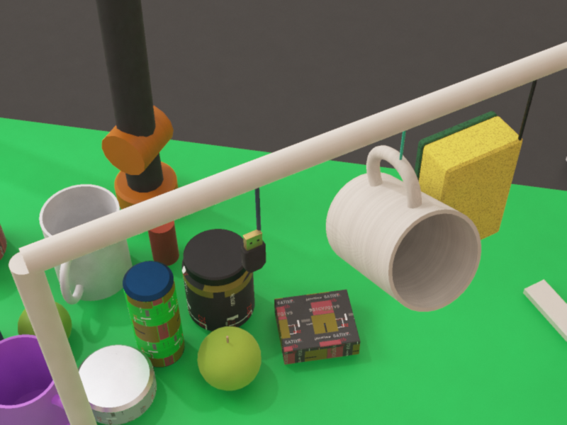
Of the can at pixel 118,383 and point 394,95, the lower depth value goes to the can at pixel 118,383.
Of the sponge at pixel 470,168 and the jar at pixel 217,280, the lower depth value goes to the sponge.
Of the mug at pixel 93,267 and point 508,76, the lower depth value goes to point 508,76.
